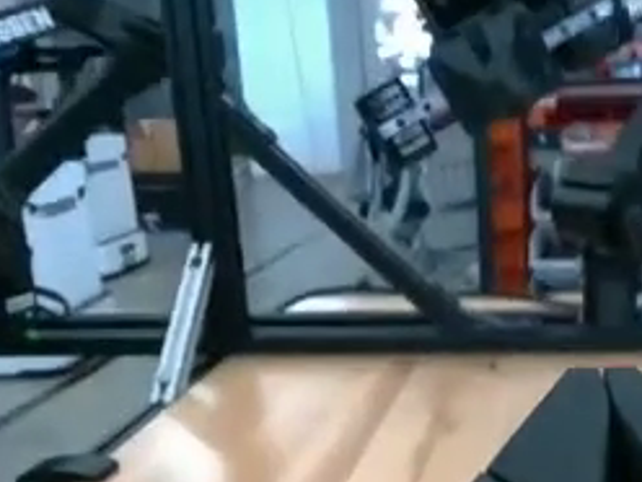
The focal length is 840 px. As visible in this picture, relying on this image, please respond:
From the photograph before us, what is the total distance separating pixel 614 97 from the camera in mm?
2300

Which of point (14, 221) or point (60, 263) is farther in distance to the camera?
point (60, 263)

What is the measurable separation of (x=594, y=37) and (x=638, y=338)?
0.959 ft

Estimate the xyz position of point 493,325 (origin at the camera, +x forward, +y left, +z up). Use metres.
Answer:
(0.754, -0.158, -0.077)

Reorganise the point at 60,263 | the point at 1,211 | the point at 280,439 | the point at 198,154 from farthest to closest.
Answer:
the point at 60,263 > the point at 1,211 > the point at 198,154 > the point at 280,439

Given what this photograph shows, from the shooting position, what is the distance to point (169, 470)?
60.6 centimetres

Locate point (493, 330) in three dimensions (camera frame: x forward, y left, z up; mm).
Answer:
(752, -157, -82)

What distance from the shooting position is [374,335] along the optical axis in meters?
0.791

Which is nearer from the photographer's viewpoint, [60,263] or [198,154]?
[198,154]

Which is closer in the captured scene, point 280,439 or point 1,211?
point 280,439

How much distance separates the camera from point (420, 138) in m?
0.569

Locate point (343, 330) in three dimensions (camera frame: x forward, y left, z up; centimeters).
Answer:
(80.9, -2.4, -8.5)

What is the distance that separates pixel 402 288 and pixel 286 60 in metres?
4.320

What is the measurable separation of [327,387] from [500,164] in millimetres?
1997

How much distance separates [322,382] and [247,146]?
226 mm

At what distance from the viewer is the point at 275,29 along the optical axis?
495.2 cm

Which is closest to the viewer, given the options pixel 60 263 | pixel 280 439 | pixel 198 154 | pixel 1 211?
pixel 280 439

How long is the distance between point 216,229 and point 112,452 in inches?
9.16

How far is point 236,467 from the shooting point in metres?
0.596

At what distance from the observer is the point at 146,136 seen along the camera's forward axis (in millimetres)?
4286

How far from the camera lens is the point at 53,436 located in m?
2.729

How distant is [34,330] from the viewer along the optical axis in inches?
35.75

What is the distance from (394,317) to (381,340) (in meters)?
0.040
